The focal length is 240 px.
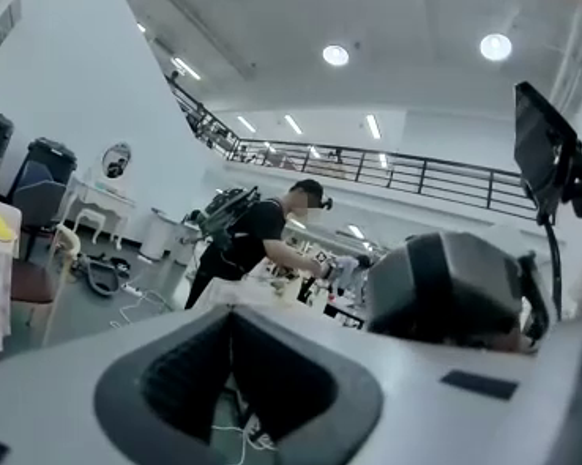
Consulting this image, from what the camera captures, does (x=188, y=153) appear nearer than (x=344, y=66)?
Yes

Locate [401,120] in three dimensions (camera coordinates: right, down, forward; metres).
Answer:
(2.931, -2.708, 5.649)

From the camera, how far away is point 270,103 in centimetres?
622.8

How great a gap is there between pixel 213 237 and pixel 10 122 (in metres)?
2.61

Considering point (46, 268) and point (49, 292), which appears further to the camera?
point (46, 268)

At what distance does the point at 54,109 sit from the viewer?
1795 millimetres

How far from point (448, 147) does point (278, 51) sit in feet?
15.16

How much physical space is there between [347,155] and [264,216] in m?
4.61

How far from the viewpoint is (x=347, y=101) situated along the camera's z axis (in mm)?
5262

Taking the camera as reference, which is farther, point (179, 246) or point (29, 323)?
point (179, 246)

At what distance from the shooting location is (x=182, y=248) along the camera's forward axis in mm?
3944

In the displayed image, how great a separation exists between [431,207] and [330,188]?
6.158 feet

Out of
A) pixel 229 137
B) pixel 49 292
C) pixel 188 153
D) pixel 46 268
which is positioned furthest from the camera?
pixel 229 137

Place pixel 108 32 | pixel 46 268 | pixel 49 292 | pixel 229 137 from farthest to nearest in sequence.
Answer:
pixel 229 137 → pixel 108 32 → pixel 46 268 → pixel 49 292

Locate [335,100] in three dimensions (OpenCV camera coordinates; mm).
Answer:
(1213, -3184, 5400)

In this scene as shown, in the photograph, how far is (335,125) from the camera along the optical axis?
6.99 m

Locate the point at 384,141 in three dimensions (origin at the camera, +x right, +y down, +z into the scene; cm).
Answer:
(284.8, -259.3, 678.7)

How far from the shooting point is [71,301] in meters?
1.33

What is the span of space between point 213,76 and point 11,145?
272.62 inches

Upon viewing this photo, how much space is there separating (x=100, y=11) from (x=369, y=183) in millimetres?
5390

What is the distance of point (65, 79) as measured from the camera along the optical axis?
1.76m

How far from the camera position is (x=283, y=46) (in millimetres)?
4949

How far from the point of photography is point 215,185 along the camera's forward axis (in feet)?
21.30
